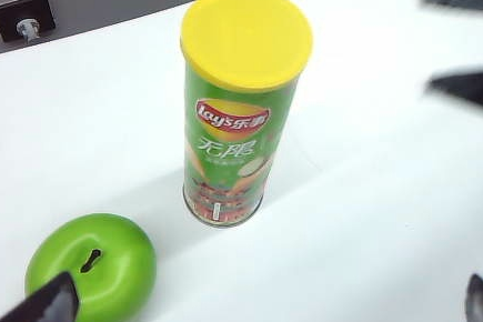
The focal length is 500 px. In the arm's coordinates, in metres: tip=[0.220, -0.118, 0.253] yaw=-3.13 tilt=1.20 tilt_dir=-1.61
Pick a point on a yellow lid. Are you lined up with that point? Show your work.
Yellow lid: pixel (247, 38)
Spot straight below the gripper: below the image
Offset right in the image ≈ -0.017 m
Offset up in the image ≈ 0.161 m
Image right, in the arm's axes = (cos(yaw), sin(yaw)) = (cos(-3.13), sin(-3.13)) = (-1.000, -0.012)
Image up, in the arm's axes = (-sin(yaw), cos(yaw)) = (0.012, -1.000)
Move = offset right × image right + offset up × image up = -0.017 × (-1.000, -0.012) + 0.161 × (0.012, -1.000) = (0.019, -0.161) m
New position = tip + move = (0.220, -0.118) + (0.019, -0.161) = (0.239, -0.279) m
Distance to move = √(0.019² + (-0.161)²) = 0.162 m
Lined up (within 0.02 m)? 0.162 ≥ 0.02, so no
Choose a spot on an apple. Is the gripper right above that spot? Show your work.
Apple: pixel (103, 249)
Spot straight below the gripper: below the image
Offset right in the image ≈ -0.098 m
Offset up in the image ≈ 0.097 m
Image right, in the arm's axes = (cos(yaw), sin(yaw)) = (cos(-3.13), sin(-3.13)) = (-1.000, -0.012)
Image up, in the arm's axes = (-sin(yaw), cos(yaw)) = (0.012, -1.000)
Move = offset right × image right + offset up × image up = -0.098 × (-1.000, -0.012) + 0.097 × (0.012, -1.000) = (0.099, -0.096) m
New position = tip + move = (0.220, -0.118) + (0.099, -0.096) = (0.319, -0.214) m
Distance to move = √(0.099² + (-0.096)²) = 0.138 m
Lined up (within 0.02 m)? 0.138 ≥ 0.02, so no
